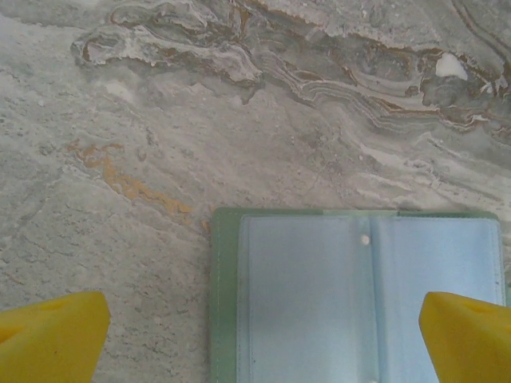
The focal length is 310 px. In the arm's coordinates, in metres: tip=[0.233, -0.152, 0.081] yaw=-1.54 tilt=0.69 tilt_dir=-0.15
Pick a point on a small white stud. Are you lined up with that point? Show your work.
Small white stud: at (364, 238)
Spot straight below the gripper: (244, 291)
Offset right in the image: about 0.065 m
Offset up in the image: about 0.026 m
Image right, in the arm's axes = (cos(yaw), sin(yaw)) = (cos(-1.54), sin(-1.54)) = (0.031, -1.000)
Image up, in the arm's axes = (-sin(yaw), cos(yaw)) = (1.000, 0.031)
Move = offset right * image right + offset up * image up = 0.065 * (0.031, -1.000) + 0.026 * (1.000, 0.031) = (0.028, -0.064) m
Target = tip + move = (0.233, -0.152) + (0.028, -0.064) = (0.261, -0.216) m
Distance to move = sqrt(0.028^2 + (-0.064)^2) = 0.070 m
Lined up (within 0.02 m)? 0.070 >= 0.02, so no
